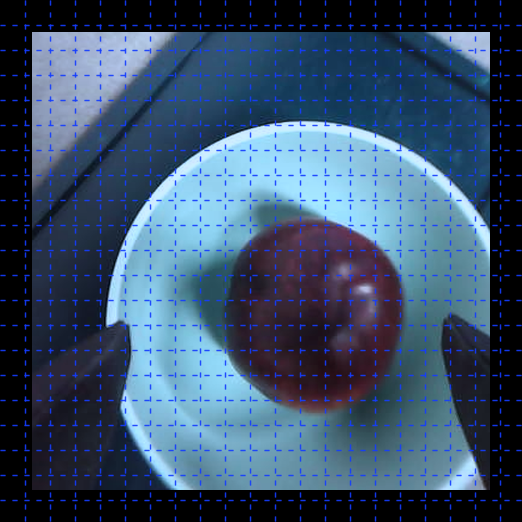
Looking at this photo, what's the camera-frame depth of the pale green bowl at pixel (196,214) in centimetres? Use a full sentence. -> From where the picture was taken, the pale green bowl at pixel (196,214) is about 19.2 cm away.
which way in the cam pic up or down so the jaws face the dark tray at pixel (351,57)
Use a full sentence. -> In my own camera frame, to point at the dark tray at pixel (351,57) I have to go up.
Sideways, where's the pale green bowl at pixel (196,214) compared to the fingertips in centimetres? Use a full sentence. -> The lateral offset of the pale green bowl at pixel (196,214) from the gripper fingertips is 3.4 cm to the left.
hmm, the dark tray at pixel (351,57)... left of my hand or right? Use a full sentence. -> To bring the tool in line with the dark tray at pixel (351,57), nudge it right.
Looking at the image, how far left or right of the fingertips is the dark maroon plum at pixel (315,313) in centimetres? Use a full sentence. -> With respect to the gripper tips, the lateral displacement of the dark maroon plum at pixel (315,313) is 0.7 cm to the right.
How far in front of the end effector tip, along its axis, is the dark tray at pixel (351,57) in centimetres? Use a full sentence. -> Along the tool axis, the dark tray at pixel (351,57) sits beyond the tool tip by 15.9 cm.
